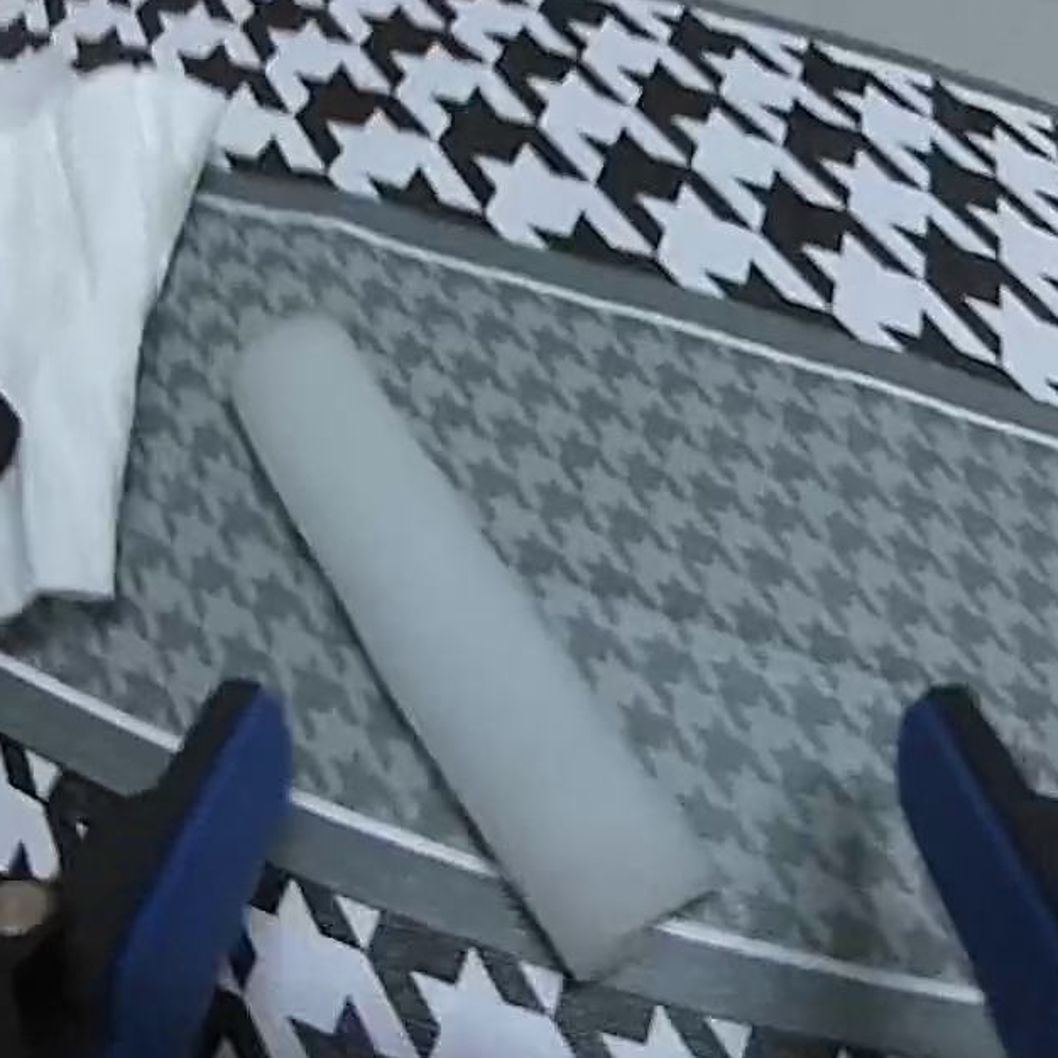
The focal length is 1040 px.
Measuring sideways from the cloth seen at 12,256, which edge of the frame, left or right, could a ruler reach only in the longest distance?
Right
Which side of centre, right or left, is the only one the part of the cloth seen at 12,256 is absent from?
Right
